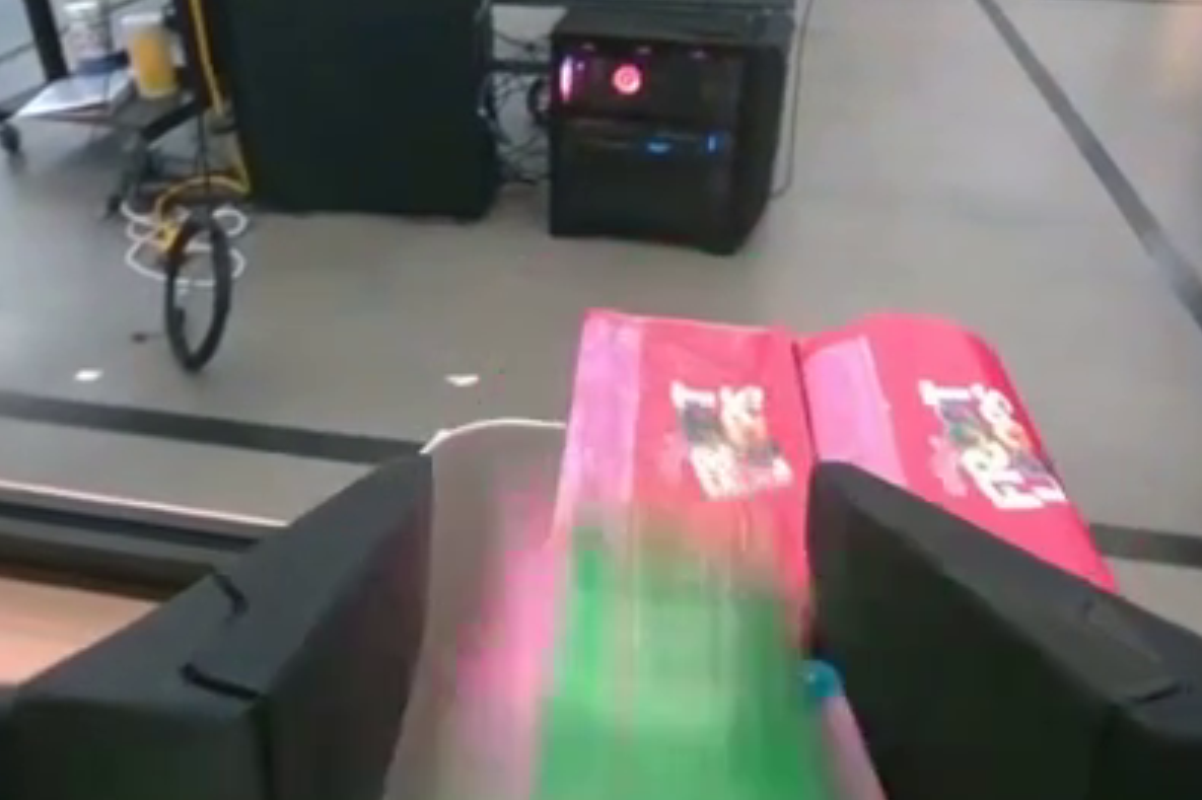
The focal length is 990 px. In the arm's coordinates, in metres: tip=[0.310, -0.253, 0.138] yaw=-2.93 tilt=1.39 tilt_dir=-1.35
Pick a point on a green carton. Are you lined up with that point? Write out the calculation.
Green carton: at (652, 688)
Spot straight below the gripper: (636, 680)
Offset right in the picture ≈ 0.002 m
Offset up in the picture ≈ -0.001 m
Picture right, in the arm's axes = (cos(yaw), sin(yaw)) = (cos(-2.93), sin(-2.93)) = (-0.978, -0.210)
Picture up, in the arm's axes = (-sin(yaw), cos(yaw)) = (0.210, -0.978)
Move = offset right × picture right + offset up × picture up = 0.002 × (-0.978, -0.210) + (-0.001) × (0.210, -0.978) = (-0.002, 0.001) m
Target = tip + move = (0.310, -0.253) + (-0.002, 0.001) = (0.308, -0.252) m
Length of the move = √((-0.002)² + 0.001²) = 0.002 m
Lined up (within 0.02 m)? 0.002 < 0.02, so yes
